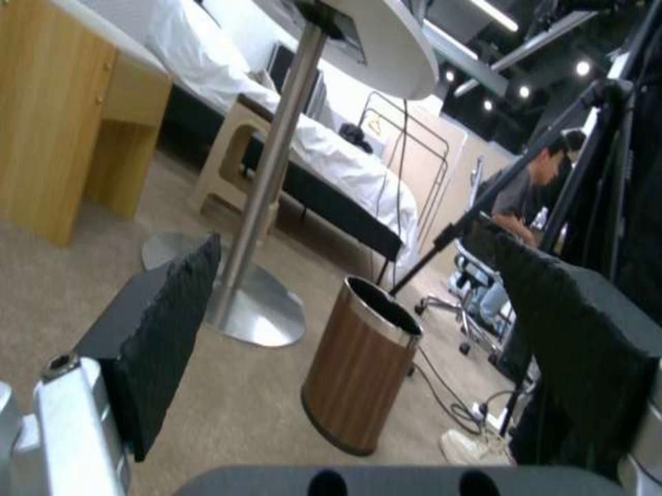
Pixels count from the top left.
| the surface at (9, 264) distance from lens | 69.7 cm |
| Distance (the surface at (193, 63), the surface at (425, 443)) | 205.4 cm |
| depth to the surface at (336, 281) | 187.1 cm |
| the surface at (193, 63) depth (from camera) | 208.6 cm |
| estimated depth of the surface at (89, 136) | 79.4 cm |
